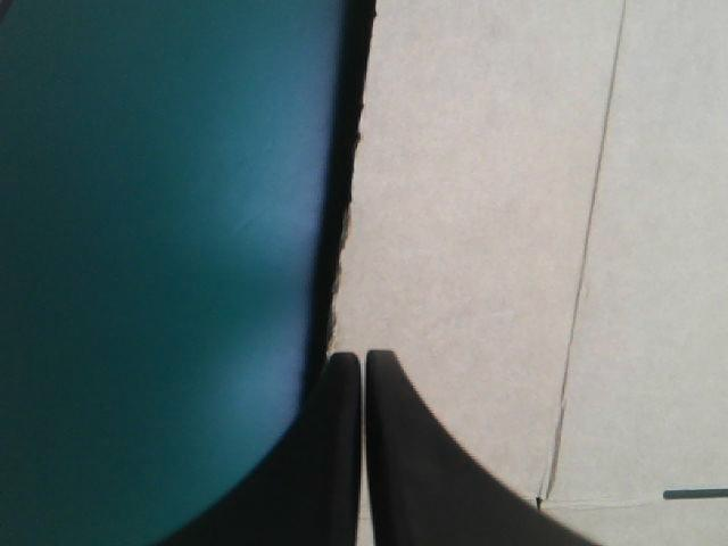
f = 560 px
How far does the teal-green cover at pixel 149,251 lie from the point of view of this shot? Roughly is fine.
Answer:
7 in.
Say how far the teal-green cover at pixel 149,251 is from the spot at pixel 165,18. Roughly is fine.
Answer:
3 in.
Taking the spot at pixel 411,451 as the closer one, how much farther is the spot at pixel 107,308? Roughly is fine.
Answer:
4 in.
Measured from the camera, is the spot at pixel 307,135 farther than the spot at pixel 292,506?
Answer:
Yes.
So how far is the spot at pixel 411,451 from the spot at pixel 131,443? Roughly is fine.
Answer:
5 in.
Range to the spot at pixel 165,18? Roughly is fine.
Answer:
7 in.
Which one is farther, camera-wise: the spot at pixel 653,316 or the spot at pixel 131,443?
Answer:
The spot at pixel 653,316.
